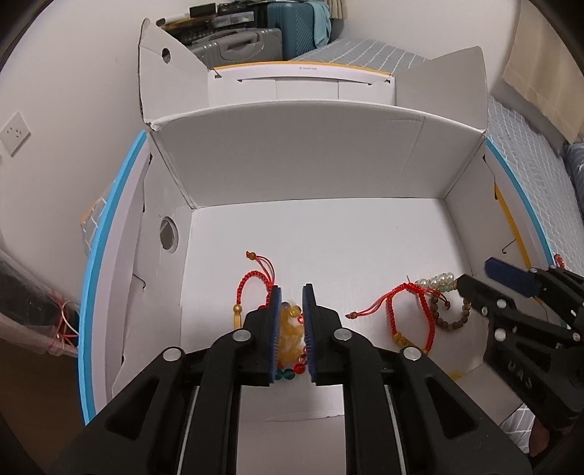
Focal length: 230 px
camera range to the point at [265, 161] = 19.5 cm
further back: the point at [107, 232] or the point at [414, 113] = the point at [414, 113]
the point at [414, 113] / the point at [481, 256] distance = 17.5 cm
